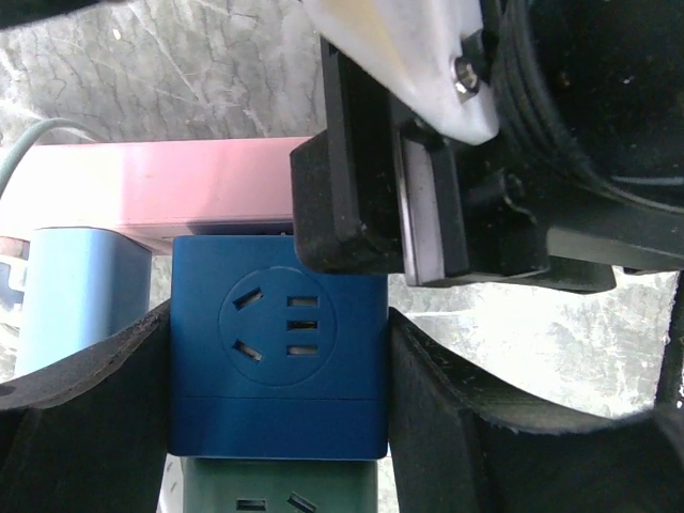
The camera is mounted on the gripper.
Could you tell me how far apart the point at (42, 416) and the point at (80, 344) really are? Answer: It's about 7.6 cm.
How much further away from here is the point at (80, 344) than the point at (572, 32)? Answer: Just about 6.5 cm.
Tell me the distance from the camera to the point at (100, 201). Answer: Somewhere near 13.7 cm.
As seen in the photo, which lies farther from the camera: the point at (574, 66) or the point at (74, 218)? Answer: The point at (74, 218) is deeper.
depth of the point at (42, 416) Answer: Close to 6.1 cm.
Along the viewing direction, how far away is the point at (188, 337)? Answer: Somewhere near 11.8 cm.
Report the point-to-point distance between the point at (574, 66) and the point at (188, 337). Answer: About 10.1 cm apart.
